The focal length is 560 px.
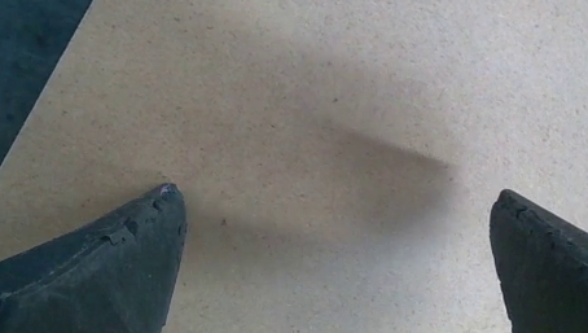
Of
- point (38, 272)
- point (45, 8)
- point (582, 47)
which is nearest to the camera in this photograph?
point (38, 272)

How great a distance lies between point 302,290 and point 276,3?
0.273 feet

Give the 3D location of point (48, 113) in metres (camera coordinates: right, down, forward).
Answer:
(-0.060, -0.013, 0.142)

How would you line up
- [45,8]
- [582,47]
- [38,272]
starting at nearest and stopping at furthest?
1. [38,272]
2. [45,8]
3. [582,47]

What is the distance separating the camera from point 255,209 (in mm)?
159

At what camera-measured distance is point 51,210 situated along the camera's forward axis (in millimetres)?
150

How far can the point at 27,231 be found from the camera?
15.0cm

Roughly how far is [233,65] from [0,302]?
8.4 centimetres

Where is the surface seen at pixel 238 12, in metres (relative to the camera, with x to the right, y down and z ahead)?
(-0.014, -0.039, 0.142)

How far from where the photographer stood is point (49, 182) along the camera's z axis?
148 mm

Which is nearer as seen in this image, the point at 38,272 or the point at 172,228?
the point at 38,272

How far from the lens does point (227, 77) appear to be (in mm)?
147

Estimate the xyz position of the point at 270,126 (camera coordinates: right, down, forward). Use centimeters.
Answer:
(-0.6, -1.1, 15.3)

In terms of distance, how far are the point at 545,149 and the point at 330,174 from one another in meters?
0.067

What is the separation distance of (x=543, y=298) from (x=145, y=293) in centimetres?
8.3

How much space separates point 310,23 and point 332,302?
8.3 centimetres

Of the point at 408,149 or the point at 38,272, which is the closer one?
the point at 38,272

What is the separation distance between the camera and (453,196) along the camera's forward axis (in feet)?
0.549

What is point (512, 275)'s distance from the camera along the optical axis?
12.9 cm

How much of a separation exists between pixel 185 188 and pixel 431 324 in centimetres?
8.8

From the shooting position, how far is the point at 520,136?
16.4cm

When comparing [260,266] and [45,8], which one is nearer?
[45,8]

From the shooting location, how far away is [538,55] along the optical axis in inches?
6.22
